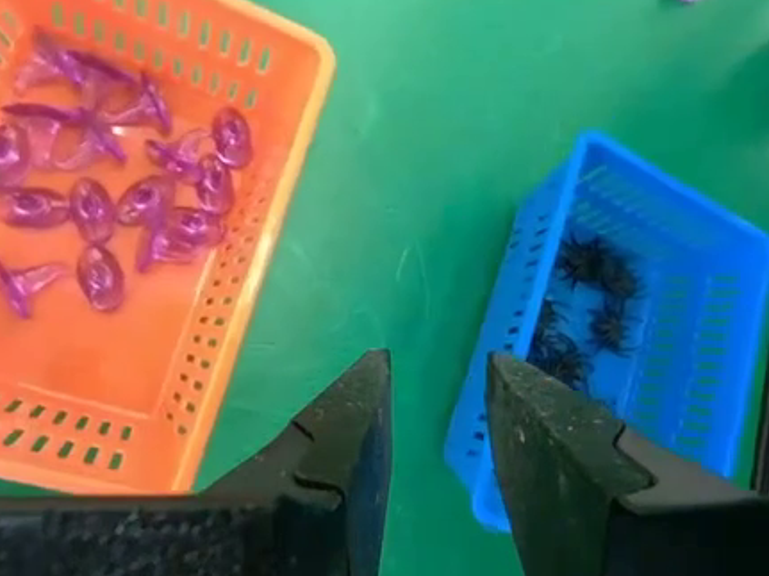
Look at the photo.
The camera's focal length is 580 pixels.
Question: In the gripper's frame of reference, is the orange tray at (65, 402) up or down from the jaws' axis, and how much? Round it. Spell it out.
Answer: Down five centimetres.

Question: In image terms, is the orange tray left of the end effector? Answer yes or no.
Answer: Yes.

Question: Does the small translucent purple trinket at (100, 270) sit on the left-hand side of the gripper in this picture? Answer yes or no.
Answer: Yes.

Question: Would moving the gripper 4 centimetres in its pointing direction leave it still before the small translucent purple trinket at (100, 270)? Answer yes or no.
Answer: Yes.

Question: How far should I advance the hand so its fingertips are level with the orange tray? Round it. Spell it out.
Answer: Seven centimetres.

